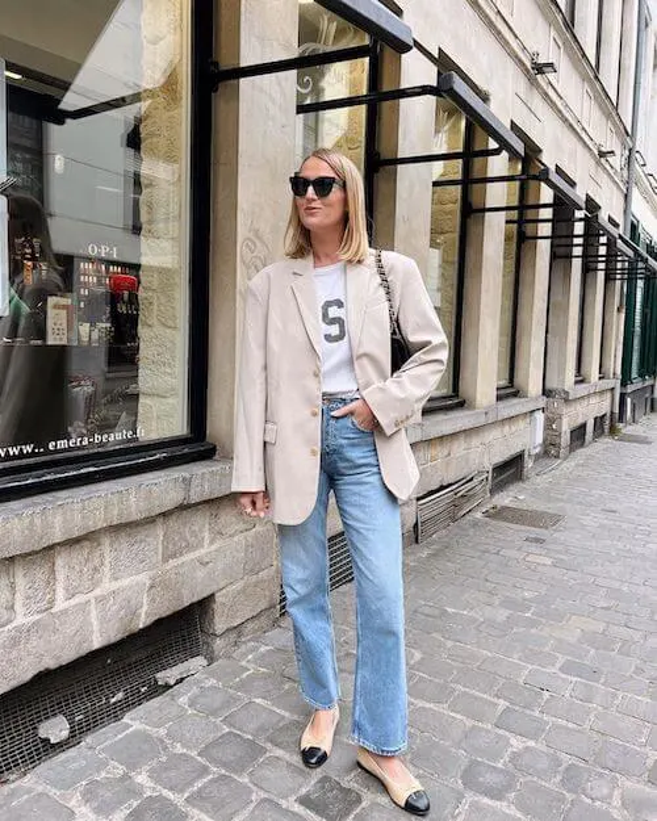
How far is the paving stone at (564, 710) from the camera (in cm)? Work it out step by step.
Edges: (539, 709), (590, 719)
Actual size ≈ 23.5 cm
Size in pixels = √((590 − 539)² + (719 − 709)²) = 52 px
Focal length ≈ 700 px
Distance from the camera = focal length × actual size ÷ size in pixels = 700 × 23.5 ÷ 52 = 316.3 cm
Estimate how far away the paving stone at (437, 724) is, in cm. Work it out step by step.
Edges: (408, 721), (466, 728)
Actual size ≈ 24.7 cm
Size in pixels = √((466 − 408)² + (728 − 721)²) = 58 px
Distance from the camera = focal length × actual size ÷ size in pixels = 700 × 24.7 ÷ 58 = 298.1 cm
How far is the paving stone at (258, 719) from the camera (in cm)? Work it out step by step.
Edges: (232, 711), (276, 728)
Actual size ≈ 19.7 cm
Size in pixels = √((276 − 232)² + (728 − 711)²) = 47 px
Distance from the camera = focal length × actual size ÷ size in pixels = 700 × 19.7 ÷ 47 = 293.4 cm
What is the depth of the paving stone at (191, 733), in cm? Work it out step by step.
Edges: (167, 732), (222, 732)
Actual size ≈ 22.7 cm
Size in pixels = 222 − 167 = 55 px
Distance from the camera = focal length × actual size ÷ size in pixels = 700 × 22.7 ÷ 55 = 288.9 cm
